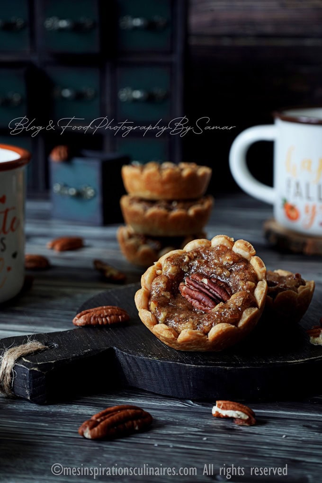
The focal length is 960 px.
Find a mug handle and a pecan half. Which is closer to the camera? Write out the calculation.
Mug handle: pixel (242, 165), depth ≈ 71.7 cm
Pecan half: pixel (116, 423), depth ≈ 45.5 cm
Compare the depths: 45.5 < 71.7
Answer: pecan half
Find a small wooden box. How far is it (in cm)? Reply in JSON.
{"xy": [88, 188], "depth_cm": 76.5}
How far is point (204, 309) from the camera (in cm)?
48.6
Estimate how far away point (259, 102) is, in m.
0.884
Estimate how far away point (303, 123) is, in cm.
66.1
